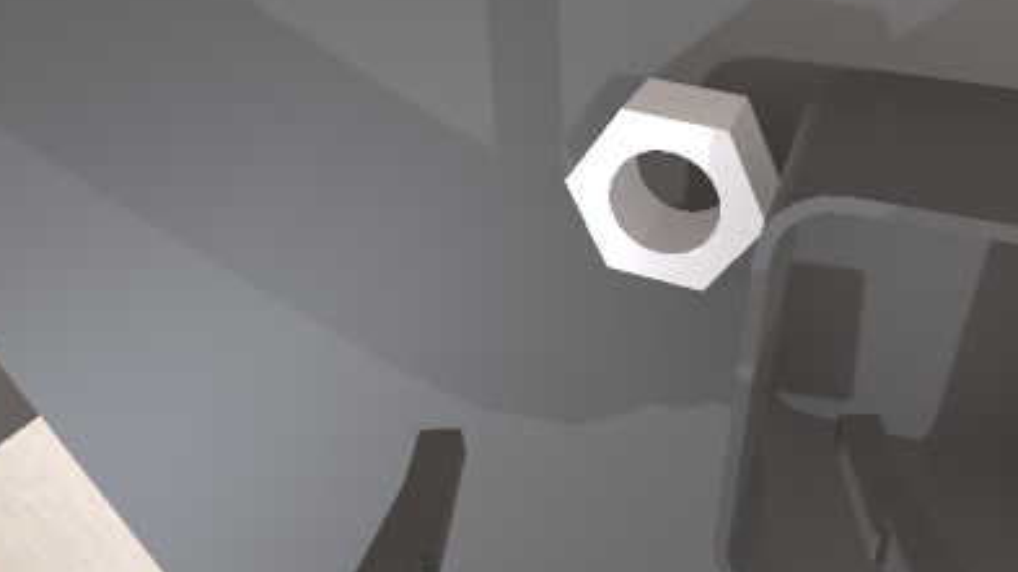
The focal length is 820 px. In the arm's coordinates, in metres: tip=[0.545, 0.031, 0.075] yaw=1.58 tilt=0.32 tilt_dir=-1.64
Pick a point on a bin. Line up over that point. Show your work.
Bin: at (970, 350)
Going straight down, the gripper lands at: (709, 291)
Error right in the picture ≈ 0.062 m
Error up in the picture ≈ -0.004 m
Picture right, in the arm's axes = (cos(yaw), sin(yaw)) = (cos(1.58), sin(1.58)) = (-0.009, 1.000)
Picture up, in the arm's axes = (-sin(yaw), cos(yaw)) = (-1.000, -0.009)
Move = error right · picture right + error up · picture up = 0.062 · (-0.009, 1.000) + (-0.004) · (-1.000, -0.009) = (0.003, 0.062) m
New position = tip + move = (0.545, 0.031) + (0.003, 0.062) = (0.548, 0.093) m
Distance to move = √(0.003² + 0.062²) = 0.062 m
Lined up before moving (within 0.02 m)? 0.062 ≥ 0.02, so no
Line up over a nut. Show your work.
Nut: at (661, 226)
Going straight down, the gripper lands at: (709, 291)
Error right in the picture ≈ -0.009 m
Error up in the picture ≈ 0.023 m
Picture right, in the arm's axes = (cos(yaw), sin(yaw)) = (cos(1.58), sin(1.58)) = (-0.009, 1.000)
Picture up, in the arm's axes = (-sin(yaw), cos(yaw)) = (-1.000, -0.009)
Move = error right · picture right + error up · picture up = -0.009 · (-0.009, 1.000) + 0.023 · (-1.000, -0.009) = (-0.023, -0.009) m
New position = tip + move = (0.545, 0.031) + (-0.023, -0.009) = (0.522, 0.022) m
Distance to move = √((-0.023)² + (-0.009)²) = 0.025 m
Lined up before moving (within 0.02 m)? 0.025 ≥ 0.02, so no
